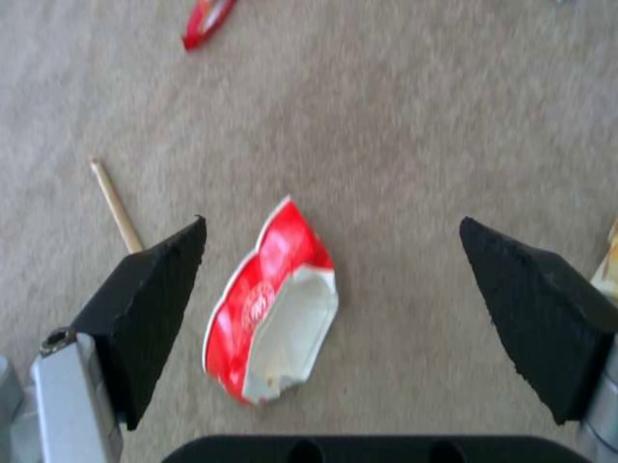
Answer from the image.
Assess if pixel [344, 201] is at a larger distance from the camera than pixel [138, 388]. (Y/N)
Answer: Y
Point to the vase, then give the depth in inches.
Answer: No vase in view, so I can't say.
